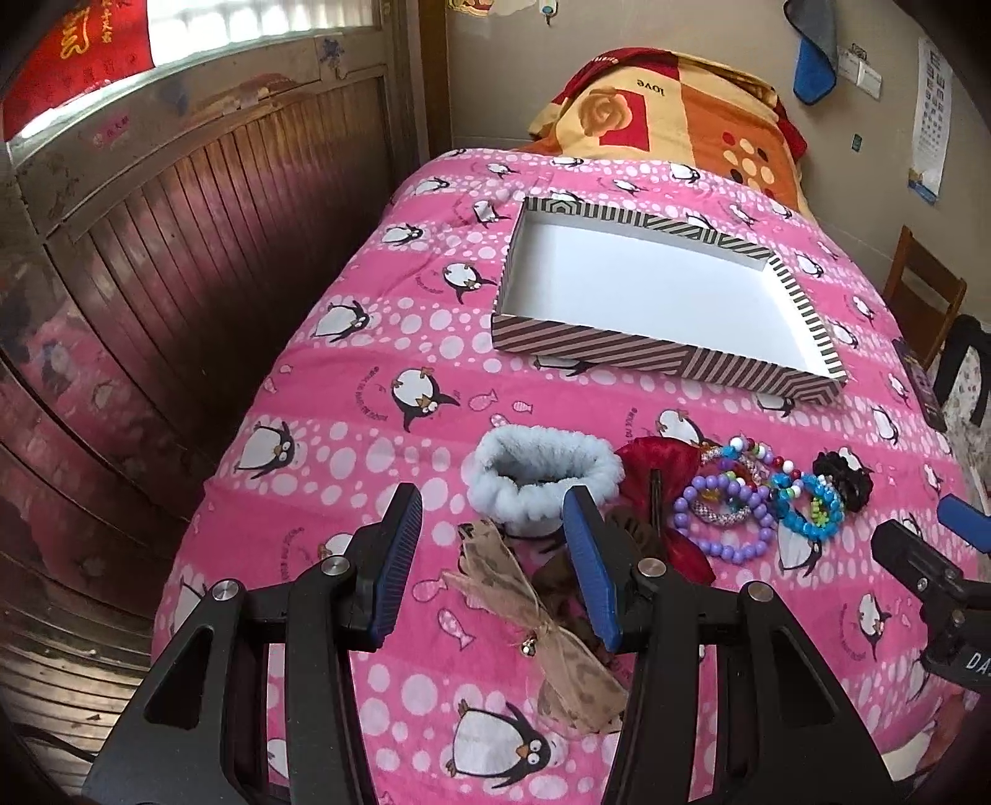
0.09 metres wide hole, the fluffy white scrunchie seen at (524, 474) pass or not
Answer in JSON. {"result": true}
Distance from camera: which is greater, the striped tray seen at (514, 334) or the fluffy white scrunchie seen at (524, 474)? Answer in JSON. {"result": "striped tray"}
